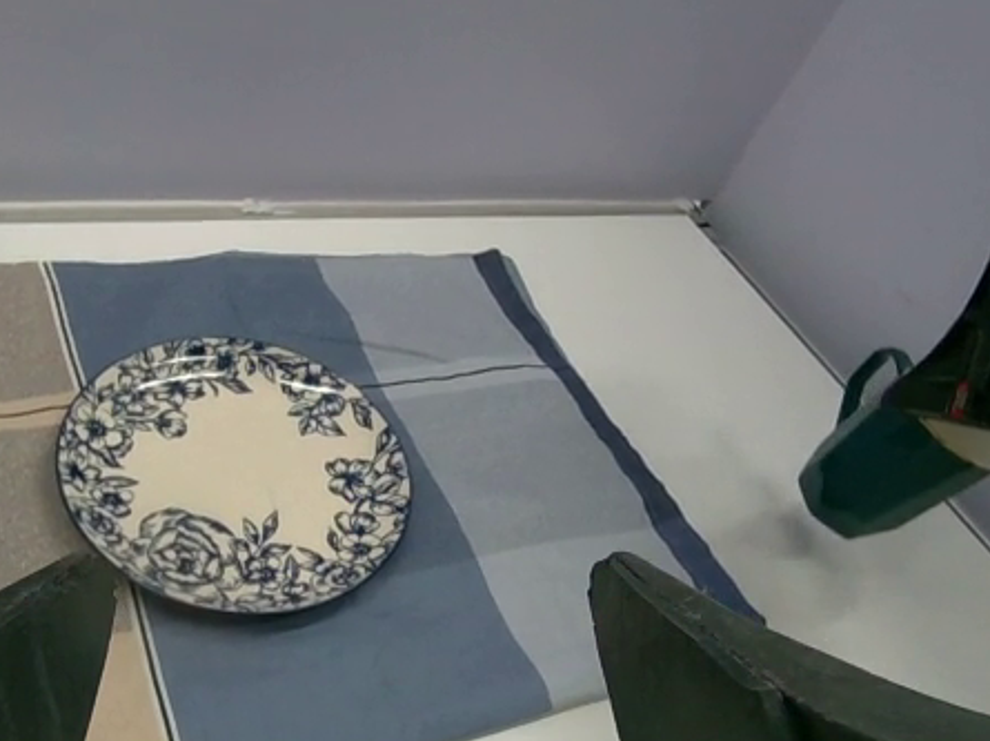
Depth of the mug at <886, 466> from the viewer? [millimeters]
I'd estimate 549 mm.
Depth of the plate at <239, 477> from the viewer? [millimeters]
I'd estimate 539 mm.
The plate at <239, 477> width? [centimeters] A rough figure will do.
Roughly 21 cm.
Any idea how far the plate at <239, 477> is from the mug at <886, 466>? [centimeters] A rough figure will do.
Close to 41 cm.
